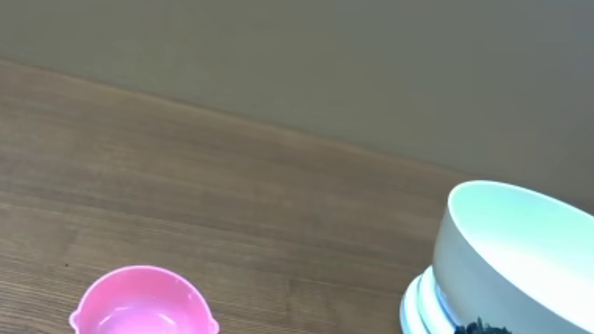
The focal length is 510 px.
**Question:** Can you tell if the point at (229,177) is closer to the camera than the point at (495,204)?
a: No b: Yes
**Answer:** a

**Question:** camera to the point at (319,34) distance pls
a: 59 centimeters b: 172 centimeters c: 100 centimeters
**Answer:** a

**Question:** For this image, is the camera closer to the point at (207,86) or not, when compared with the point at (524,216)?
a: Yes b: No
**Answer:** b

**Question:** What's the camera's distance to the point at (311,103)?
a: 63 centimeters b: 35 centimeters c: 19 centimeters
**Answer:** a

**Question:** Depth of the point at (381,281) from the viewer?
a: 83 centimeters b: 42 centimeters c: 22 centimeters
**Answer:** b

